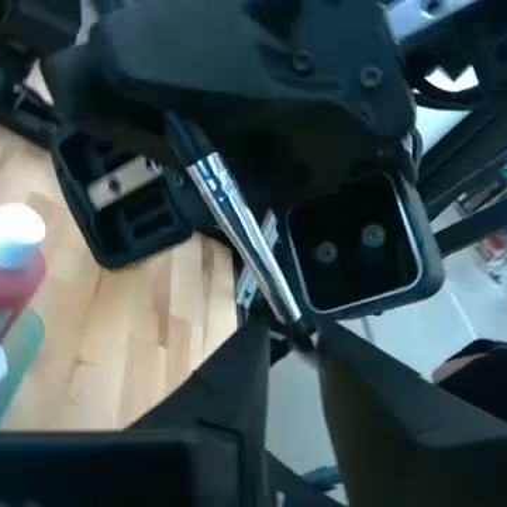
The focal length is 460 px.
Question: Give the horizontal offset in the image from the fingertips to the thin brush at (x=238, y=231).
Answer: 0.013 m to the left or so.

